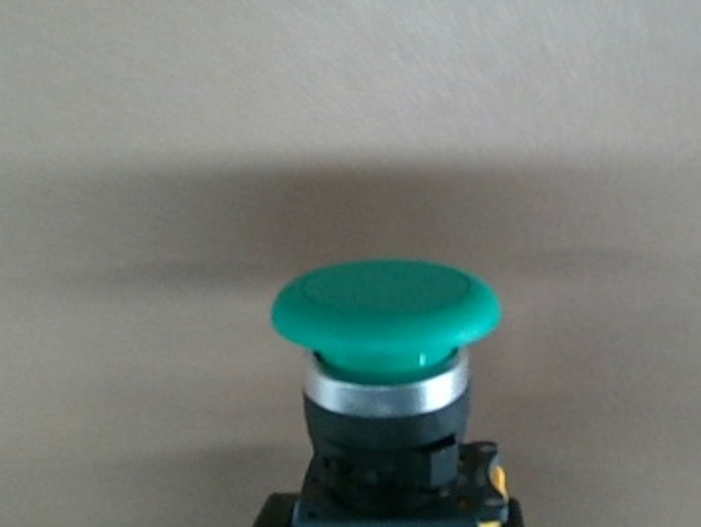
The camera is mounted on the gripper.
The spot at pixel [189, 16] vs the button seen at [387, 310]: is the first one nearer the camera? no
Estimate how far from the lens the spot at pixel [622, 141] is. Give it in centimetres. 17.8 cm
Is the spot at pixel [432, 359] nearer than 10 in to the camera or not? yes
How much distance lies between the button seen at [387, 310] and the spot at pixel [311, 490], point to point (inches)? 1.5 in
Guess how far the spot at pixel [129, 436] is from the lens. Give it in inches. 8.1 in
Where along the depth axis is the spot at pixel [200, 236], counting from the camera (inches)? 7.6 in
